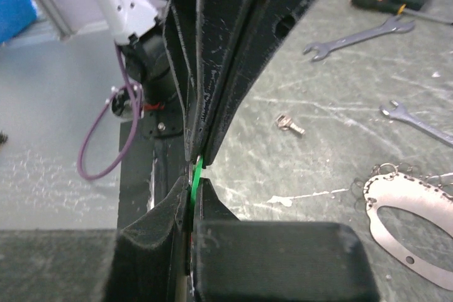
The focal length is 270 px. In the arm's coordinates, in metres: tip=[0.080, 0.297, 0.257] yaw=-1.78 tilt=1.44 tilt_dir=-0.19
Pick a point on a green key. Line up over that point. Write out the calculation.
Green key: pixel (197, 178)
Where the gripper would land: (230, 265)
Offset right in the image ≈ 0.004 m
Offset up in the image ≈ -0.004 m
Image right, in the arm's axes = (cos(yaw), sin(yaw)) = (cos(-1.78), sin(-1.78)) = (-0.208, -0.978)
Image up, in the arm's axes = (-sin(yaw), cos(yaw)) = (0.978, -0.208)
Move = offset right · image right + offset up · image up = 0.004 · (-0.208, -0.978) + (-0.004) · (0.978, -0.208) = (-0.005, -0.003) m
Goal = tip + move = (0.080, 0.297) + (-0.005, -0.003) = (0.075, 0.294) m
Distance to move = √((-0.005)² + (-0.003)²) = 0.006 m
Lined up before the move (within 0.02 m)? 0.006 < 0.02, so yes
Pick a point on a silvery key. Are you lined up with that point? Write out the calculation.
Silvery key: pixel (289, 124)
Where the gripper would land: (230, 265)
Offset right in the image ≈ 0.110 m
Offset up in the image ≈ 0.215 m
Image right, in the arm's axes = (cos(yaw), sin(yaw)) = (cos(-1.78), sin(-1.78)) = (-0.208, -0.978)
Image up, in the arm's axes = (-sin(yaw), cos(yaw)) = (0.978, -0.208)
Move = offset right · image right + offset up · image up = 0.110 · (-0.208, -0.978) + 0.215 · (0.978, -0.208) = (0.187, -0.152) m
Goal = tip + move = (0.080, 0.297) + (0.187, -0.152) = (0.267, 0.145) m
Distance to move = √(0.187² + (-0.152)²) = 0.241 m
Lined up (within 0.02 m)? 0.241 ≥ 0.02, so no
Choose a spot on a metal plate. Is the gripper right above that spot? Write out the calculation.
Metal plate: pixel (419, 214)
Where the gripper would land: (230, 265)
Offset right in the image ≈ 0.252 m
Offset up in the image ≈ 0.056 m
Image right, in the arm's axes = (cos(yaw), sin(yaw)) = (cos(-1.78), sin(-1.78)) = (-0.208, -0.978)
Image up, in the arm's axes = (-sin(yaw), cos(yaw)) = (0.978, -0.208)
Move = offset right · image right + offset up · image up = 0.252 · (-0.208, -0.978) + 0.056 · (0.978, -0.208) = (0.002, -0.258) m
Goal = tip + move = (0.080, 0.297) + (0.002, -0.258) = (0.082, 0.039) m
Distance to move = √(0.002² + (-0.258)²) = 0.258 m
Lined up (within 0.02 m)? 0.258 ≥ 0.02, so no
